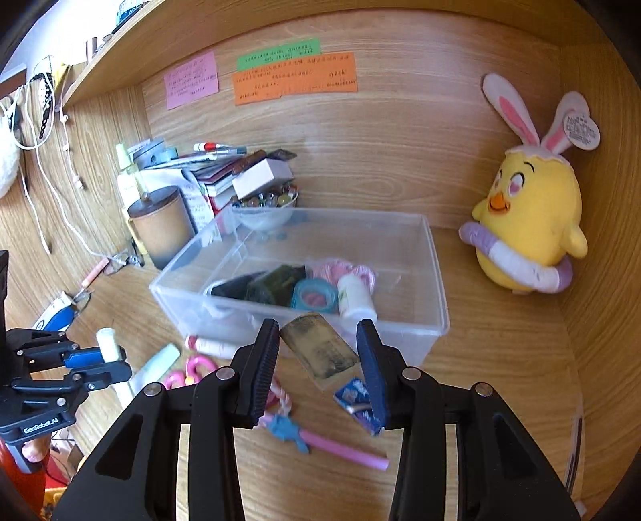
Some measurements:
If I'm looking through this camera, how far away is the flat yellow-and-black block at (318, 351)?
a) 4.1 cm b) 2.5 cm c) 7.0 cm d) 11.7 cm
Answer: d)
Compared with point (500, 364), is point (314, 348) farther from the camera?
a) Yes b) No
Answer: b)
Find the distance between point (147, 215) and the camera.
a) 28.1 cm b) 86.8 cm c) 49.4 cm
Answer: a)
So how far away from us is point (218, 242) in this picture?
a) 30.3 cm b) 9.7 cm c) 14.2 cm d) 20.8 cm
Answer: a)
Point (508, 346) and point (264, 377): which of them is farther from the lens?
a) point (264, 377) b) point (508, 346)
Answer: b)
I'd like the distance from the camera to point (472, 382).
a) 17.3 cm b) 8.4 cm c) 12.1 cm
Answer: a)
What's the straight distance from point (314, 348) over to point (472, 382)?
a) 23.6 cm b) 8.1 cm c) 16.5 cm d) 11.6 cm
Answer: c)
